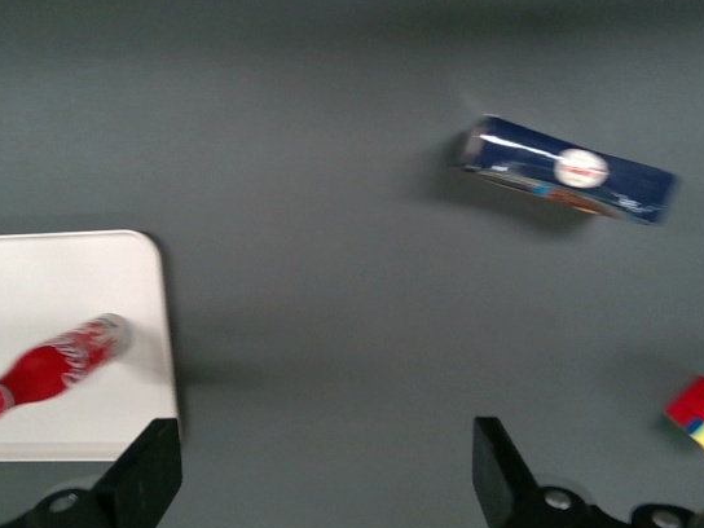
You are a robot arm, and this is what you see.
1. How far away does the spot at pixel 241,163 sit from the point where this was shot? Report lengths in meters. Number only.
0.520
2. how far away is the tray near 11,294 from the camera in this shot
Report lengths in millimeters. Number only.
561
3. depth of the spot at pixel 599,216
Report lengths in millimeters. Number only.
504
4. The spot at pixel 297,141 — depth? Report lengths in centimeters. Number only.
51.2
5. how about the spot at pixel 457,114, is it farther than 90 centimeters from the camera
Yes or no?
no
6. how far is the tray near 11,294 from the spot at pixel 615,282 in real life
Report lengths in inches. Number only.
26.0
